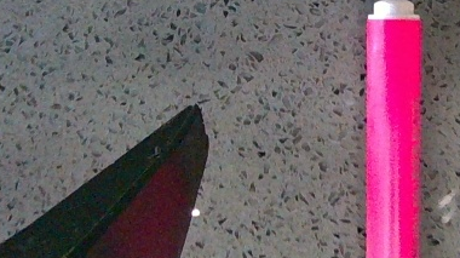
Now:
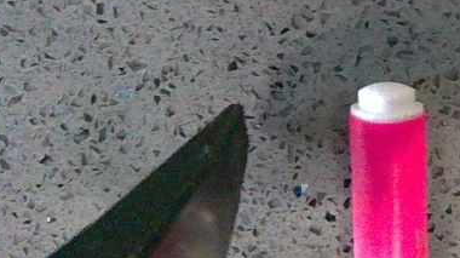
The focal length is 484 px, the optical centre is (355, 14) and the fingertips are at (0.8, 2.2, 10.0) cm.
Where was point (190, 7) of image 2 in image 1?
out of view
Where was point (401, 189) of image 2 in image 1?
[400, 70]
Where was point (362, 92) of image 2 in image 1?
[376, 4]
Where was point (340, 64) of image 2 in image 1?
out of view
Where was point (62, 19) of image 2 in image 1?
out of view
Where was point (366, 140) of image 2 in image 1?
[377, 35]
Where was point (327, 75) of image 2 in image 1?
out of view
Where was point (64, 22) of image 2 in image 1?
out of view
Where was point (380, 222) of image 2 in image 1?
[385, 98]
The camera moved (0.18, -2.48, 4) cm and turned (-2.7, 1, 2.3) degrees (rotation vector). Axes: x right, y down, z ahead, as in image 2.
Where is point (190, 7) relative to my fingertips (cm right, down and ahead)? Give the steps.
In image 1: out of view, so can't triangulate
Depth ≈ 10.7 cm
Right of the camera = (x - centre x) * depth / focal length = (190 - 355) * 10.7 / 484 = -3.6 cm
Down from the camera = (y - centre y) * depth / focal length = (7 - 14) * 10.7 / 484 = -0.2 cm
Offset = (right, down, depth) - fingertips = (-3.6, -0.2, 10.7) - (0.8, 2.2, 10.0) = (-4.4, -2.4, 0.7) cm
If I closed now, would that point be between the fingertips? no
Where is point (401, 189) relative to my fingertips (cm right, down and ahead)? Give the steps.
In image 1: (400, 70)
Lens distortion: small
With the camera's turn undone = (400, 70) rotated by (2.7, -1, -2.3) degrees = (393, 45)
Disparity in y = 45 - 189 = -144 px
Pixels from centre = 45 - 14 = 31 px
Depth = (focal length * move down - pixels from centre * move ahead) / disparity = (484 * (-2.48) - 31 * 4) / (-144) = (-1200.32 - 124) / (-144) = -1324.32 / (-144) = 9.2 cm
Right of the camera = (x - centre x) * depth / focal length = (401 - 355) * 9.2 / 484 = 0.9 cm
Down from the camera = (y - centre y) * depth / focal length = (189 - 14) * 9.2 / 484 = 3.3 cm
Offset = (right, down, depth) - fingertips = (0.9, 3.3, 9.2) - (0.8, 2.2, 10.0) = (0.1, 1.1, -0.8) cm
If I closed now, would that point be between the fingertips? yes
